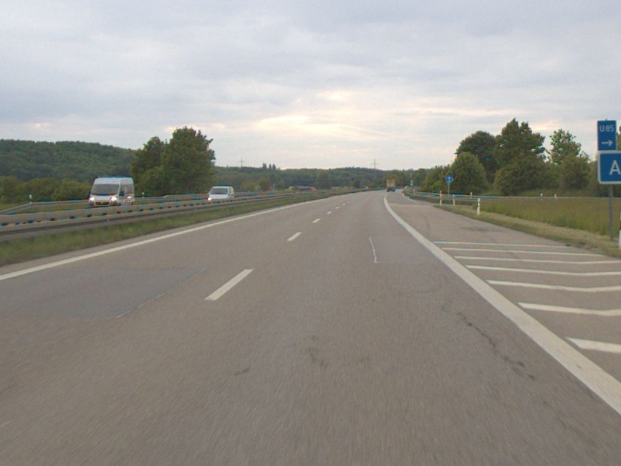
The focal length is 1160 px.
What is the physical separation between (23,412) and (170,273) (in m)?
12.4

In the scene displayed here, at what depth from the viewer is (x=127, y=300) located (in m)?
15.6

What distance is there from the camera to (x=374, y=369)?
975 centimetres

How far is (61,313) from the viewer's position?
14.1m

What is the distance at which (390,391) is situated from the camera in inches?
342

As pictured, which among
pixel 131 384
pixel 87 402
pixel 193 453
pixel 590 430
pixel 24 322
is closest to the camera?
pixel 193 453

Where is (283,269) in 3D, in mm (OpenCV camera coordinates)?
(-500, 633, 21580)

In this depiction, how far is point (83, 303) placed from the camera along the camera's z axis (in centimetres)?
1528

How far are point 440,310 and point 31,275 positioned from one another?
27.7 ft

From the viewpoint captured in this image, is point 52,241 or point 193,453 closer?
point 193,453

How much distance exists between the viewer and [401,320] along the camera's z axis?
13355 mm

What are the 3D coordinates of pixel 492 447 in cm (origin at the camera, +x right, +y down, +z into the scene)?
(108, 121, 685)

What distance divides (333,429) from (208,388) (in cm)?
180

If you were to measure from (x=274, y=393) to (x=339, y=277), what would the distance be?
1090 centimetres

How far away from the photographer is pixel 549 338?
11678 mm

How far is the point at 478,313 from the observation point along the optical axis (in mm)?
14010

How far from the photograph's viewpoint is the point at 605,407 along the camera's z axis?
803 cm

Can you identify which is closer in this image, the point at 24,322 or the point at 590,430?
the point at 590,430

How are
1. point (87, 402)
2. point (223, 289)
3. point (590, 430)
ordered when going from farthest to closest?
point (223, 289)
point (87, 402)
point (590, 430)

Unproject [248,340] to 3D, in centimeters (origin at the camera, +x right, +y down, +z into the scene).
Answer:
(-61, 102, 1162)

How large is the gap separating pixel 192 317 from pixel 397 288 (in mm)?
4655

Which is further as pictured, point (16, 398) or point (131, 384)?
point (131, 384)

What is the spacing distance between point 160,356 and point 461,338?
309cm
